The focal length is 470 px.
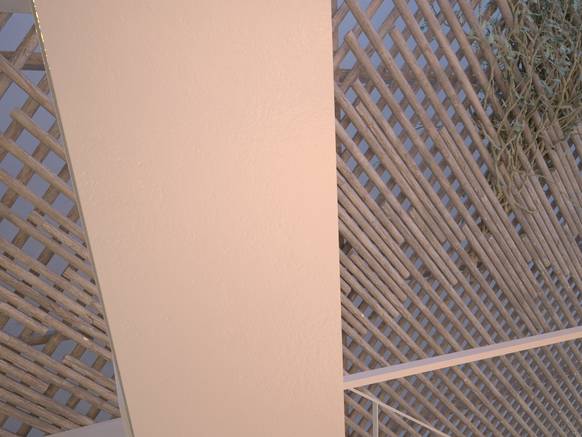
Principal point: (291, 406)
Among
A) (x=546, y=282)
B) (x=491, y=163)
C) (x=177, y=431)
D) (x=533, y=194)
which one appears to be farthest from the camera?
(x=546, y=282)

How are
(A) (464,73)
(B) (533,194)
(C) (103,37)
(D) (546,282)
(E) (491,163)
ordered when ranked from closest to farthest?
(C) (103,37), (A) (464,73), (E) (491,163), (B) (533,194), (D) (546,282)

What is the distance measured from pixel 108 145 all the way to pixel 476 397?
2.69 m

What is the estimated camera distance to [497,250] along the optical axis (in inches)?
89.3

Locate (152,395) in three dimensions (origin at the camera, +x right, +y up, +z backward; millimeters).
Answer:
(-87, 7, -291)

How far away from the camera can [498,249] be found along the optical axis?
2.26 meters

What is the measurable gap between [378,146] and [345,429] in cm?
120

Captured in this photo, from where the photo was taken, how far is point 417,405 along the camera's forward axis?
2.43 metres

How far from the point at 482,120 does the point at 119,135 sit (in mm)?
2252

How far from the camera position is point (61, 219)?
4.57 ft

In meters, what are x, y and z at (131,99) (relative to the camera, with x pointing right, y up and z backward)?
(-0.08, 0.15, -0.24)

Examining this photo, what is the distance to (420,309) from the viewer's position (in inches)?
85.3

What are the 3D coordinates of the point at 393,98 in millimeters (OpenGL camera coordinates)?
(384, 1158, -1760)

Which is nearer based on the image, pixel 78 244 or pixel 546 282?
pixel 78 244

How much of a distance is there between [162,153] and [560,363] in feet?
10.5

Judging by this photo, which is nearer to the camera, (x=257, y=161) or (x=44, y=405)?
(x=257, y=161)

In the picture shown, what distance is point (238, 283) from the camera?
287mm

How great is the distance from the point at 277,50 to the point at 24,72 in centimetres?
308

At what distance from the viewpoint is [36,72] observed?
8.22 ft

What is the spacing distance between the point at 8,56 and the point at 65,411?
1028 mm

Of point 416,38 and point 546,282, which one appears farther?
point 546,282

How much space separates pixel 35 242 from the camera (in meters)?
2.77

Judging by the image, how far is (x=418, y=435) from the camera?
242cm
